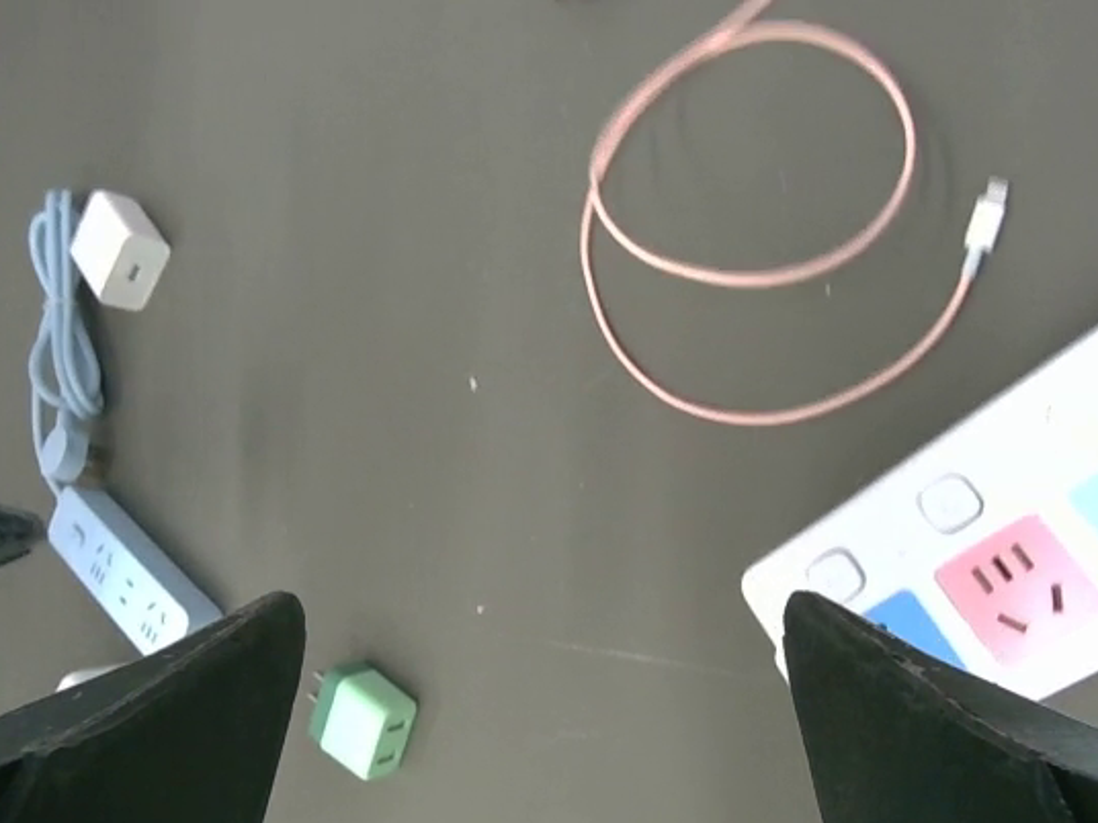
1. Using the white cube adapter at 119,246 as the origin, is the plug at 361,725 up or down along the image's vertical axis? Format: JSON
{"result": "down"}
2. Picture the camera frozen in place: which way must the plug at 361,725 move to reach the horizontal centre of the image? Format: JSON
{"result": "right"}
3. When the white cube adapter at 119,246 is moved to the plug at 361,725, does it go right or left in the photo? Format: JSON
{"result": "right"}
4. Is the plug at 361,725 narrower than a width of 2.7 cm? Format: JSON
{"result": false}
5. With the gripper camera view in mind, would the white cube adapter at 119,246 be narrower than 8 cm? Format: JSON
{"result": true}
